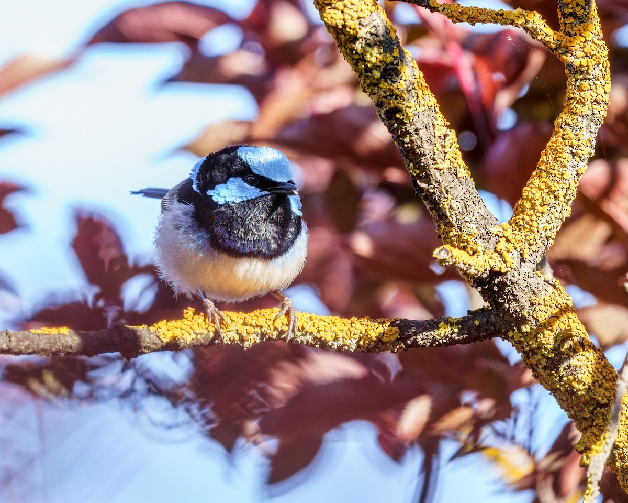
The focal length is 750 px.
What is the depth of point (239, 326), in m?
0.20
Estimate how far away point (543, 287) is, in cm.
18.5
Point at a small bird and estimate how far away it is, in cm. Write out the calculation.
Position in the image: (232, 230)
Edges: (220, 337), (241, 145)
Size in pixels = √((241 − 220)² + (337 − 145)²) = 193 px
Physical size ≈ 6.8 cm
Depth = focal length × physical size / size in pixels = 750 × 6.8 / 193 = 26.4 cm
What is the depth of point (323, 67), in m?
0.20
